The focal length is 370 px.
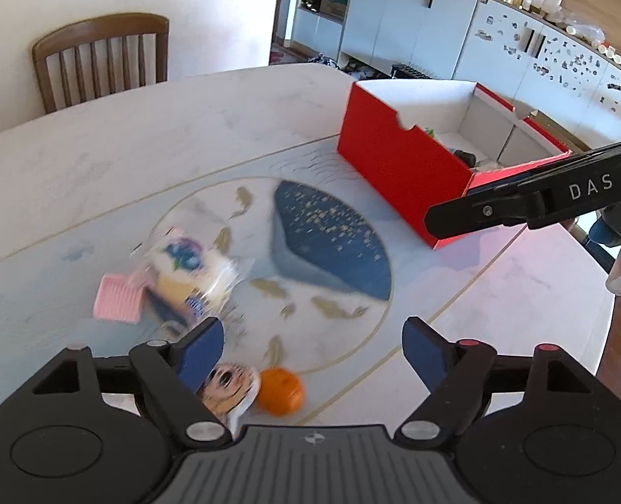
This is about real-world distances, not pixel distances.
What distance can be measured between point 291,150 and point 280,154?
19mm

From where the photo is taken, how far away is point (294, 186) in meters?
0.431

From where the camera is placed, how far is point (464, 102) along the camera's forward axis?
55.7 cm

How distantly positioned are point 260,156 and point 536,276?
0.385m

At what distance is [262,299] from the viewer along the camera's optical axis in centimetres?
32.0

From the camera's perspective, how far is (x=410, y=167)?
38.6 centimetres

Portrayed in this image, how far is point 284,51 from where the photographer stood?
2811 mm

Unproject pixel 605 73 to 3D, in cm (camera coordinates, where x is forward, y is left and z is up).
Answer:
(120.6, -147.0, 86.9)

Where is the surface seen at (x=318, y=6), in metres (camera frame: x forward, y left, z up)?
(2.511, -0.065, 2.006)

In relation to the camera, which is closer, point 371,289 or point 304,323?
point 304,323

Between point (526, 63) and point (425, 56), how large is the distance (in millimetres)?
694

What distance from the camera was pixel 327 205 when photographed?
0.417 m

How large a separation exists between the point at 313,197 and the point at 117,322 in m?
0.255

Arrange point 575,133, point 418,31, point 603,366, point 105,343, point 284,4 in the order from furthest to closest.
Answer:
point 284,4 > point 418,31 > point 575,133 > point 603,366 > point 105,343

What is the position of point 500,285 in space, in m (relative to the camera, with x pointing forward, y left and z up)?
(0.375, -0.214, -0.040)

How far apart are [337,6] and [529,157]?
2.539m

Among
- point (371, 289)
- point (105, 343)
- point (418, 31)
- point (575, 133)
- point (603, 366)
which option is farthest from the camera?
point (418, 31)

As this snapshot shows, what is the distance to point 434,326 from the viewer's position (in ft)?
1.073

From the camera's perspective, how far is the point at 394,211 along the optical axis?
42.9cm

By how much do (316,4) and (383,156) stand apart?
2852 millimetres

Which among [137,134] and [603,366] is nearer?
[137,134]

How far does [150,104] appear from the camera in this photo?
0.519m
